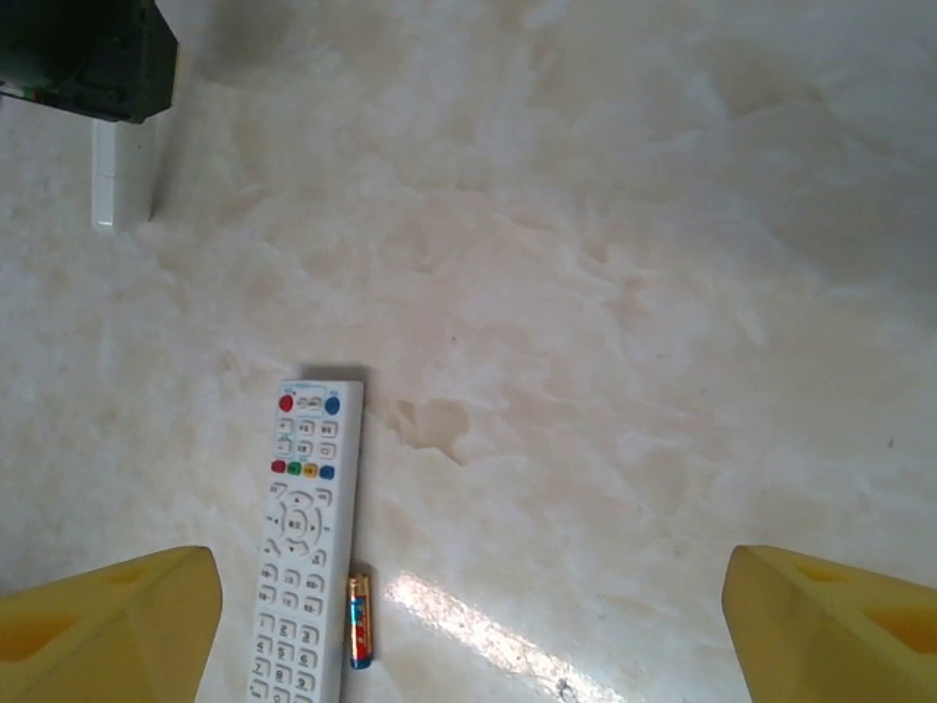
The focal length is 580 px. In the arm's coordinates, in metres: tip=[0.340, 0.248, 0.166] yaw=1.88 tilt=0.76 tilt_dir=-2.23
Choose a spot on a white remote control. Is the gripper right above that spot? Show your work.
White remote control: at (297, 645)
Where the gripper would land: (652, 498)
Offset right in the picture ≈ -0.166 m
Offset up in the picture ≈ -0.074 m
Picture right, in the arm's axes = (cos(yaw), sin(yaw)) = (cos(1.88), sin(1.88)) = (-0.304, 0.953)
Picture up, in the arm's axes = (-sin(yaw), cos(yaw)) = (-0.953, -0.304)
Move = offset right × picture right + offset up × picture up = -0.166 × (-0.304, 0.953) + (-0.074) × (-0.953, -0.304) = (0.121, -0.136) m
Goal = tip + move = (0.340, 0.248) + (0.121, -0.136) = (0.461, 0.112) m
Distance to move = √(0.121² + (-0.136)²) = 0.182 m
Lined up (within 0.02 m)? 0.182 ≥ 0.02, so no
